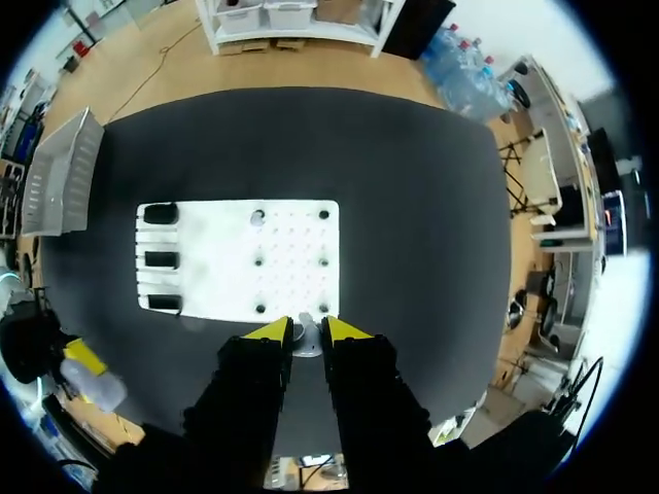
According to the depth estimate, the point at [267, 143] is 27.5 cm from the camera.
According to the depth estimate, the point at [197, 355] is 25.5 cm from the camera.
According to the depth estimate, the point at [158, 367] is 24.4 cm from the camera.
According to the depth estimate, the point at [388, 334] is 28.5 cm from the camera.
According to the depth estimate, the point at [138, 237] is 24.4 cm from the camera.
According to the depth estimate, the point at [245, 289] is 26.1 cm from the camera.
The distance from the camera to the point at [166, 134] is 25.9 cm.
